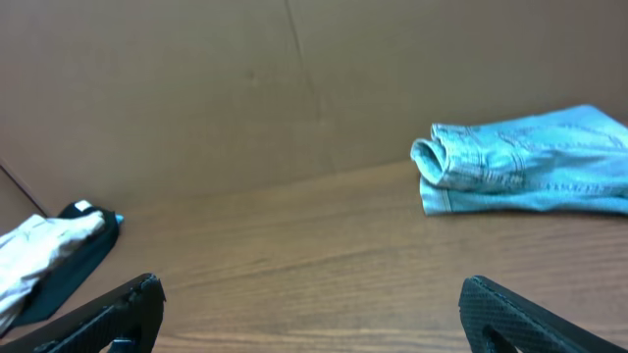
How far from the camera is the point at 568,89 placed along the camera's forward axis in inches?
20.06

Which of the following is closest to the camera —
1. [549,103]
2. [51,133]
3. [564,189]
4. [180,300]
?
[564,189]

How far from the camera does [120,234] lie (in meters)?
0.682

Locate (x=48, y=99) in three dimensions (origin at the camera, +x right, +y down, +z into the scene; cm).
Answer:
(-56.2, -16.2, 67.5)

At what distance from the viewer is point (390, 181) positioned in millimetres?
554

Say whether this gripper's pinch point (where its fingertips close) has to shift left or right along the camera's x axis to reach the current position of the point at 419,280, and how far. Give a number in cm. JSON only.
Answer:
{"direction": "right", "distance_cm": 11.5}

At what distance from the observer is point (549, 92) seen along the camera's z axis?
20.32 inches

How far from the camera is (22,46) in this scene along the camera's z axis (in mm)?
617

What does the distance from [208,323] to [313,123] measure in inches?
15.05

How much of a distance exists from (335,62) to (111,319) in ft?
1.745

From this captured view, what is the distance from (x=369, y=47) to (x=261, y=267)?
38.6 cm

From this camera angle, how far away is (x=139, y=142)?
696mm

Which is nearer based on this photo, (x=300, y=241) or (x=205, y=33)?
(x=300, y=241)

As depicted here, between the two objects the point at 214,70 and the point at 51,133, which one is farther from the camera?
the point at 51,133

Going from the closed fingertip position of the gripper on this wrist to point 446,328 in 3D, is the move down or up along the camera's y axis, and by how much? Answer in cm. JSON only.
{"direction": "down", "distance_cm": 10.1}

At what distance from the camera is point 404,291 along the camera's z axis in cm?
33.1

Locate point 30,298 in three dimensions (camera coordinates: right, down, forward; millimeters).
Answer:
(-455, 201, 512)

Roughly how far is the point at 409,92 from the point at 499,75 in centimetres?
14.3

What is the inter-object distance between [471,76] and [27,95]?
88.8 centimetres

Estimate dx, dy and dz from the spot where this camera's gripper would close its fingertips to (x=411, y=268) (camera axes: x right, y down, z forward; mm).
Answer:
(114, 70, 263)

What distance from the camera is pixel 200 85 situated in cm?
60.5

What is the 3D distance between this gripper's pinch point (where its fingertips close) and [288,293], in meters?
0.302

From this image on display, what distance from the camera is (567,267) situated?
0.987 ft

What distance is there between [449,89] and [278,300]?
1.424 ft

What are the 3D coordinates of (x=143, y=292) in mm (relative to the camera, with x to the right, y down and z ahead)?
(-45, 31, 84)

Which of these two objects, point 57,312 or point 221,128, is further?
point 221,128

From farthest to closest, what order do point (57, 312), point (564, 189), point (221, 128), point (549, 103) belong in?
point (221, 128) → point (549, 103) → point (57, 312) → point (564, 189)
